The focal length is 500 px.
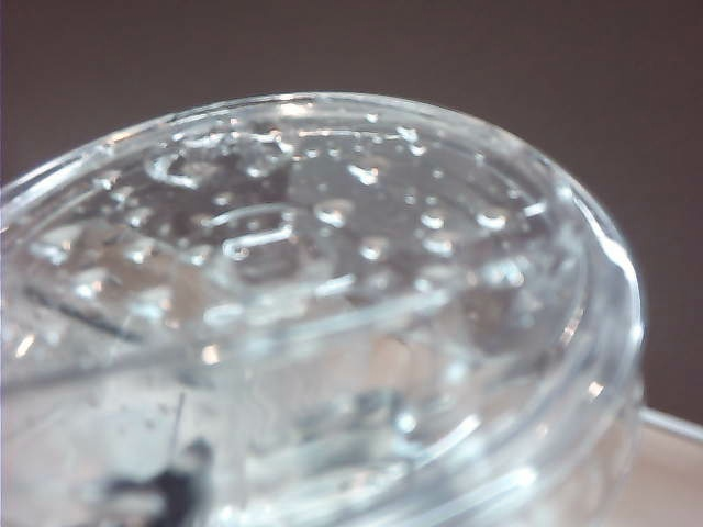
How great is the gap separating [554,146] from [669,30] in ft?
0.251

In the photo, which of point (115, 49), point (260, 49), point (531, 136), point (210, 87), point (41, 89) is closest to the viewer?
point (531, 136)

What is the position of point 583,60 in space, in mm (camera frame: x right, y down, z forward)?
(114, -102, 254)

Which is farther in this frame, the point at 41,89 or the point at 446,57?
the point at 41,89

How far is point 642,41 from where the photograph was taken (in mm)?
236

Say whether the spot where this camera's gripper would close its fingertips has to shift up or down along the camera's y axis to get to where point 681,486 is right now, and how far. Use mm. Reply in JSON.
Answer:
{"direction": "down", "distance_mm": 108}

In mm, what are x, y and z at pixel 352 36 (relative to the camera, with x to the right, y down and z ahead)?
(-4, -142, 316)

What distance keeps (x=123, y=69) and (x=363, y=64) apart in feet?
0.845

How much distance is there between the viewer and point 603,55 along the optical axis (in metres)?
0.249

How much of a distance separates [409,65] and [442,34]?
2.8 cm

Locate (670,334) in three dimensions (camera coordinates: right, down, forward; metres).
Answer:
(0.195, 0.045, 0.312)

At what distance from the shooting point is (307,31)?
332 millimetres

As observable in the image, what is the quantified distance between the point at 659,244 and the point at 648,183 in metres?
0.038

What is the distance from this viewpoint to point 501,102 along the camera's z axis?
0.945ft

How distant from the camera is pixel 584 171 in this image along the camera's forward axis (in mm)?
285

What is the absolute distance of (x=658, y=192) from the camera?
269 millimetres

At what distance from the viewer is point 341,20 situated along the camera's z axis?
0.315 metres

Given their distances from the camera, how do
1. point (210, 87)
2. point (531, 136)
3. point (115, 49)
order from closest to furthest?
point (531, 136) < point (210, 87) < point (115, 49)

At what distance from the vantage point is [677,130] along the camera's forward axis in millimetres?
248

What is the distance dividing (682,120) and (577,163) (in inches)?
2.13

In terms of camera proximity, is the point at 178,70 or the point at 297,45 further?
the point at 178,70

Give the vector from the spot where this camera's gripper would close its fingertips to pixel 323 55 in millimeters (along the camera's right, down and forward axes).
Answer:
(-14, -175, 239)

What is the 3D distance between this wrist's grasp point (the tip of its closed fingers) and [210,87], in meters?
0.378

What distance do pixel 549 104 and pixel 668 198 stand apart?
80mm

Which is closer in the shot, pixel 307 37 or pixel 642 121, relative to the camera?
pixel 642 121

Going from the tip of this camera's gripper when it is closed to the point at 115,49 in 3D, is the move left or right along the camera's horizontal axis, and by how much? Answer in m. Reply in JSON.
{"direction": "left", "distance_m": 0.206}

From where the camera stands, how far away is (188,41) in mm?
395
